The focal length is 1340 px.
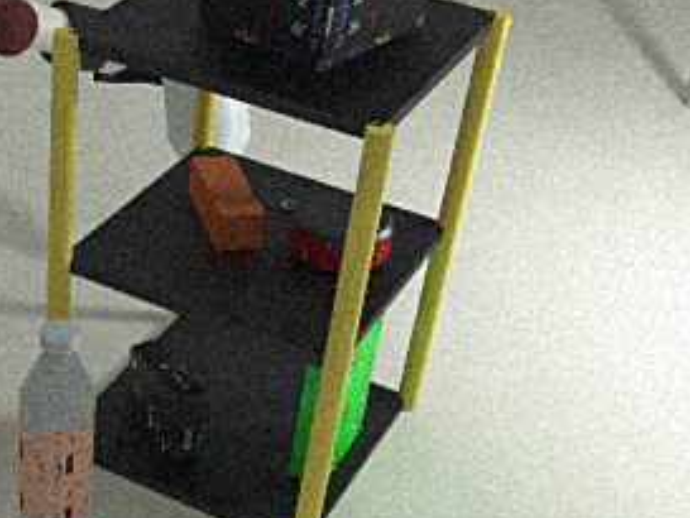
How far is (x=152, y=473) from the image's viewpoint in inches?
45.71

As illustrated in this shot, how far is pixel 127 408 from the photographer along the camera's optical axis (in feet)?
4.04

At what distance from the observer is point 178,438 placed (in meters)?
1.17

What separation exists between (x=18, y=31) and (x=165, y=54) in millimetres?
306

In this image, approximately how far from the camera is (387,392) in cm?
131.5

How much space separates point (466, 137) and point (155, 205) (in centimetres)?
27.0

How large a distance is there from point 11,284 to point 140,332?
157mm

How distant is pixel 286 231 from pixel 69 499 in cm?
29.6

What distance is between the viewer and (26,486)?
42.18 inches

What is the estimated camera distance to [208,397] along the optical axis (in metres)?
1.26

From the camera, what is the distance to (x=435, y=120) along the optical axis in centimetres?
186.9

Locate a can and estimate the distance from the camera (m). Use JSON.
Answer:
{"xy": [327, 231], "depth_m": 1.105}

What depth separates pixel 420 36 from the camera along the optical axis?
3.457 feet

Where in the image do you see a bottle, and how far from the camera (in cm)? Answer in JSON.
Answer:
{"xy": [56, 435], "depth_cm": 103.3}

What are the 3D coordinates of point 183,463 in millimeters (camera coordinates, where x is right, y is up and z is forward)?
(-143, -182, 1179)

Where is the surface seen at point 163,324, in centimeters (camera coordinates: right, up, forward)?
(-18.8, -6.7, 137.4)
